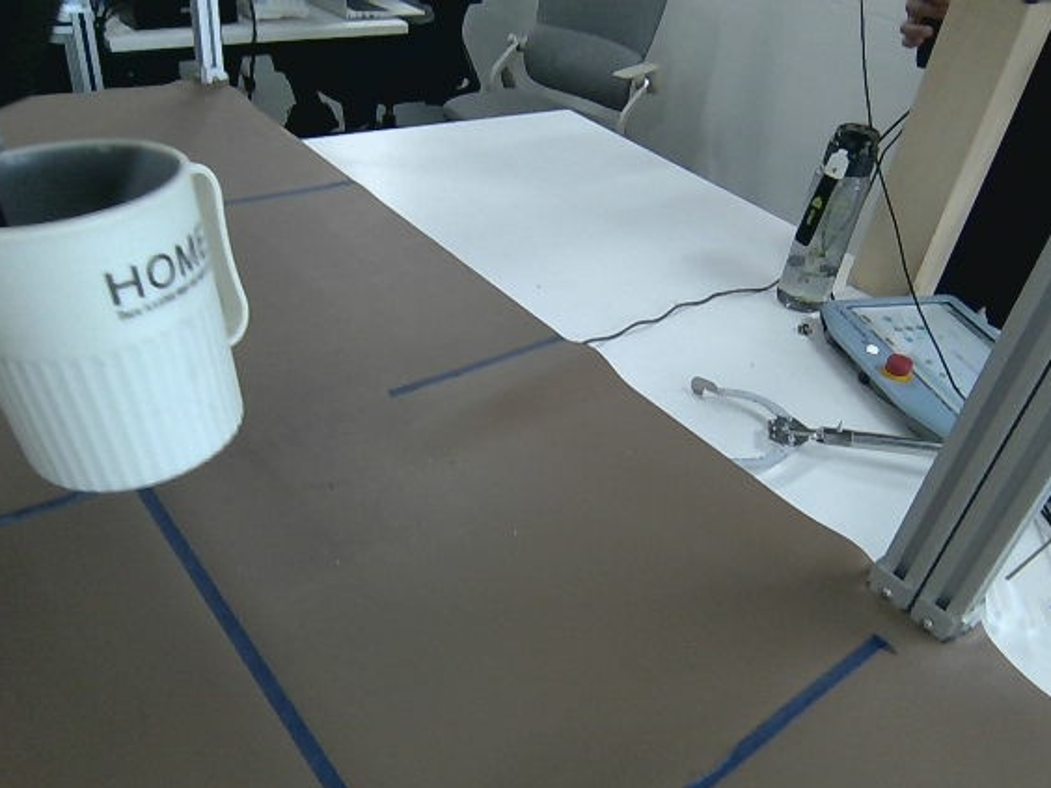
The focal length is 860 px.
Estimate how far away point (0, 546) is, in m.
0.545
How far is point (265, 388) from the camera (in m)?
0.715
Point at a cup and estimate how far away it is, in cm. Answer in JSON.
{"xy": [103, 312], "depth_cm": 30.4}
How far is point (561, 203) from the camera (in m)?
1.360
